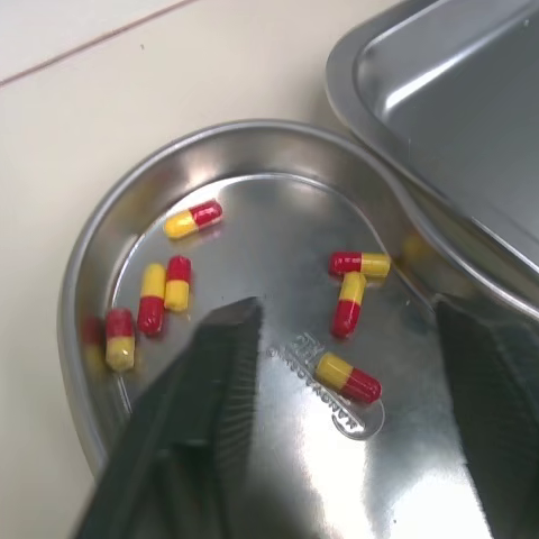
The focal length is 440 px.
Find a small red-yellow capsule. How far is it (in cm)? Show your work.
Position in the image: (353, 281)
Endpoints: (341, 336), (357, 272)
Span in the image = √((357 − 341)² + (336 − 272)²) = 66 px
Physical span ≈ 2.2 cm
Depth = focal length × physical span ÷ span in the image = 440 × 2.2 ÷ 66 = 14.7 cm
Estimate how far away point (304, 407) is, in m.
0.13
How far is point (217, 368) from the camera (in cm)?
7.9
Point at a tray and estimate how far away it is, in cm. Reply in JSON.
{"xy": [348, 471], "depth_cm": 12.1}
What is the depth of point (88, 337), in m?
0.12
